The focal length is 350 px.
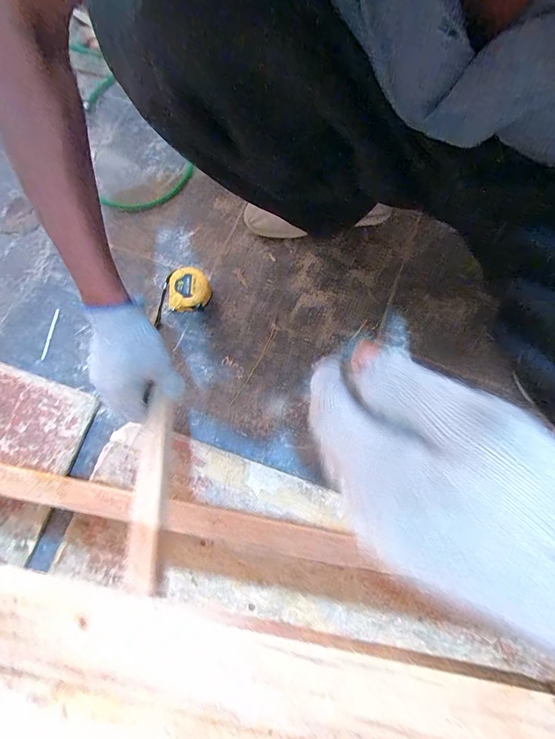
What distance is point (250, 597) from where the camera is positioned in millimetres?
475

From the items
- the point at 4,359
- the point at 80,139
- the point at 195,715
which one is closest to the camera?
the point at 195,715

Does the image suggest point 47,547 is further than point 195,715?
Yes

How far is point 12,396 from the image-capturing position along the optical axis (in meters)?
0.545

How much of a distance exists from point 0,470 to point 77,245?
370mm

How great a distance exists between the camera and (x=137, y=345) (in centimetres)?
38.9

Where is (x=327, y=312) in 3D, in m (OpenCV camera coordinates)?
(0.083, -0.095, 0.585)

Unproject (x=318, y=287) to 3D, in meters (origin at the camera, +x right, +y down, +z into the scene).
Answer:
(0.070, -0.140, 0.595)

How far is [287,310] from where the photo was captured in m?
0.585

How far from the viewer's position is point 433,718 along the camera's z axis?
0.174m

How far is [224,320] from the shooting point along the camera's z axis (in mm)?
585

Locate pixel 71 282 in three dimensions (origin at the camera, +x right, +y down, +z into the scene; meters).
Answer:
(-0.362, -0.153, 0.615)

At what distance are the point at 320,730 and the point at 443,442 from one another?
6.16 inches

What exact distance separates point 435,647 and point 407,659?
1.241ft

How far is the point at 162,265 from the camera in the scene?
2.011 ft

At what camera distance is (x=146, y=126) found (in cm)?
68.5

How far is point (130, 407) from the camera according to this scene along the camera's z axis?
404mm

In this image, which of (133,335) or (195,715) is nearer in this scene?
(195,715)

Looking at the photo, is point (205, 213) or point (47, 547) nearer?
point (47, 547)

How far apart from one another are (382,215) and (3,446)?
0.715 meters

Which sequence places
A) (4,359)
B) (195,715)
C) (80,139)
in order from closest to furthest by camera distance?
(195,715) → (80,139) → (4,359)

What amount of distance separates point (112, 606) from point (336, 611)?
38.0cm

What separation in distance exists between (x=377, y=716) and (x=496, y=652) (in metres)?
0.412
